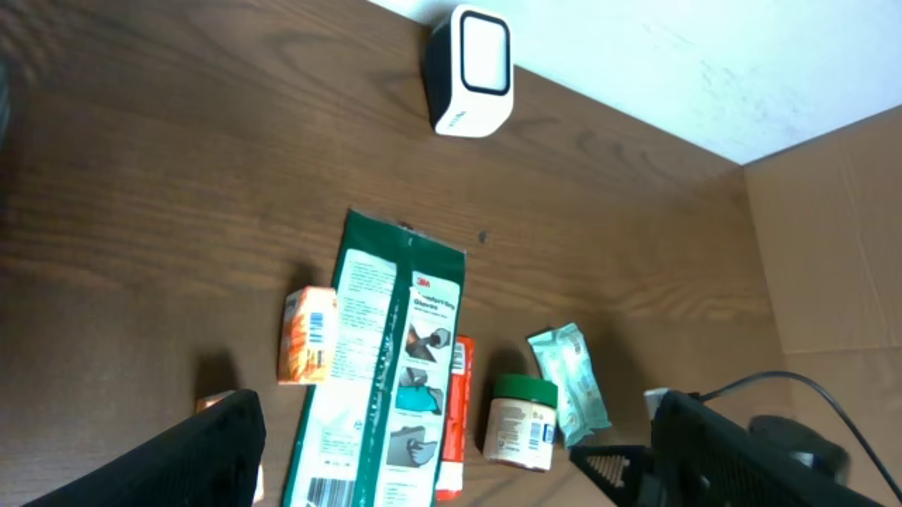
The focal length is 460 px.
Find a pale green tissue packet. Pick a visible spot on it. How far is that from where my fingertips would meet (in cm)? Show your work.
Where the fingertips would meet: at (449, 416), depth ≈ 9.5 cm
Pale green tissue packet: at (558, 345), depth ≈ 55.5 cm
Forward = object depth − fingertip depth = 55.5 − 9.5 = 46.0 cm
Right of the fingertips ≈ 12.8 cm
Down from the fingertips ≈ 7.7 cm
Straight-line distance = √(forward² + right² + down²) = √(46.0² + 12.8² + 7.7²) = 48.4 cm
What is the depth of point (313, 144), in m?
0.446
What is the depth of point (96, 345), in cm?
31.8
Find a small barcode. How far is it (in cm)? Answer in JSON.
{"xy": [458, 368], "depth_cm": 46.9}
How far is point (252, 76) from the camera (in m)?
0.428
